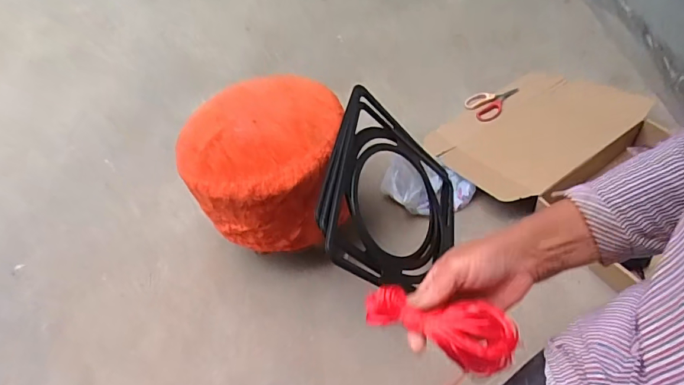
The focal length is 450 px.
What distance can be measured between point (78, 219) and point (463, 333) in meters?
1.009

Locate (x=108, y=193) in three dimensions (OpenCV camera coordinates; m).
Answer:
(-0.553, 0.003, 1.141)

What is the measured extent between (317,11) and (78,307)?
0.992m

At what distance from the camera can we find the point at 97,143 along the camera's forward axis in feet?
4.061

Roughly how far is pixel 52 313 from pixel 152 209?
28.0 cm

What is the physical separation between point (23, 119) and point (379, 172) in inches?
41.07

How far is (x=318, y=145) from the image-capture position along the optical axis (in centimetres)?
75.3

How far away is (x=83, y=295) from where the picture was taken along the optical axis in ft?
3.226

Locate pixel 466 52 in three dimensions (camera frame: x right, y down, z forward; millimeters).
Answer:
(360, -400, 1270)

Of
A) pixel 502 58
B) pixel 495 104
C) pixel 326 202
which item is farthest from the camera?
pixel 502 58

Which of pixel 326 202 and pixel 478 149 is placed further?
pixel 478 149

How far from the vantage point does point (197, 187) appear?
773 millimetres

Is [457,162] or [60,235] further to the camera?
[60,235]

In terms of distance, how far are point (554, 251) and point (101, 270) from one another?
93.2 cm

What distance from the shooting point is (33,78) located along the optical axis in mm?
1439

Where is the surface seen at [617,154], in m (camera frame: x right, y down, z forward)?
(0.582, -0.080, 0.901)

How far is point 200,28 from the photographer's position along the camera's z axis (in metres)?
1.395

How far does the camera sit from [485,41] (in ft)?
4.177

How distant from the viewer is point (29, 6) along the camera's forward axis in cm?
180.0

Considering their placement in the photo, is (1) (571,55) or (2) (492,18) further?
(2) (492,18)

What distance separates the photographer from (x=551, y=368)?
41.3cm

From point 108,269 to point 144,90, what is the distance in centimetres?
54.3

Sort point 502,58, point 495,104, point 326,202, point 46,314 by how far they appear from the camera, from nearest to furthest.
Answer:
1. point 326,202
2. point 46,314
3. point 495,104
4. point 502,58
